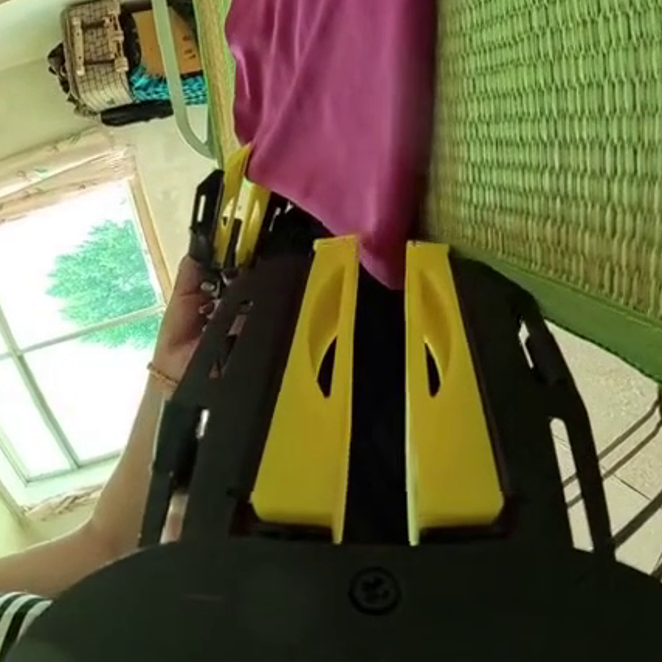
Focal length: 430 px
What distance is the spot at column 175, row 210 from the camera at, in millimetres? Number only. 2876
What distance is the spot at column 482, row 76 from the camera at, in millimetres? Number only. 123
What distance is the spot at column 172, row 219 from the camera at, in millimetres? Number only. 2896
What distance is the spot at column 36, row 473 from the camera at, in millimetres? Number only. 3498
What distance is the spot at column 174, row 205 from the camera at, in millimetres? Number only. 2853
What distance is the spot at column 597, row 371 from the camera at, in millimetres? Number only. 827
